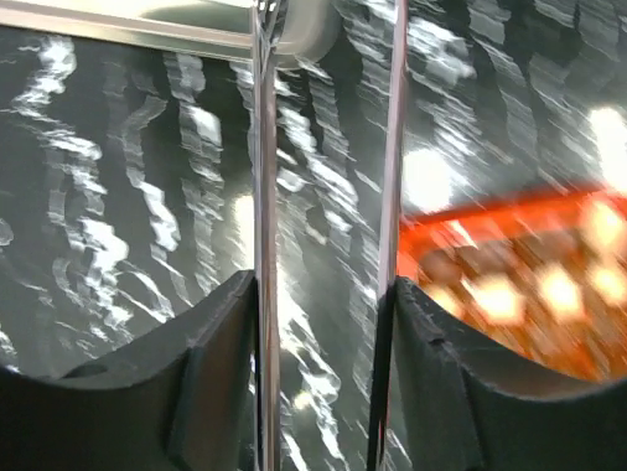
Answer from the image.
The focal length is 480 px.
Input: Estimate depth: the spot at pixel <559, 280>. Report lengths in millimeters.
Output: 354 millimeters
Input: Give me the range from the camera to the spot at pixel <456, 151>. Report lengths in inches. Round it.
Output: 14 inches
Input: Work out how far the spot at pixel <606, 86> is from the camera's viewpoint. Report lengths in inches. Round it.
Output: 14 inches
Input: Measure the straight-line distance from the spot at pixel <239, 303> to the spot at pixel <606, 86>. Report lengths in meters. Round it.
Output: 0.35 meters
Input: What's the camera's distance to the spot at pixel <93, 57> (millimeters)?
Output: 372 millimeters
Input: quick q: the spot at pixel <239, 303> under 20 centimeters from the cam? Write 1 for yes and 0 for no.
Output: 1
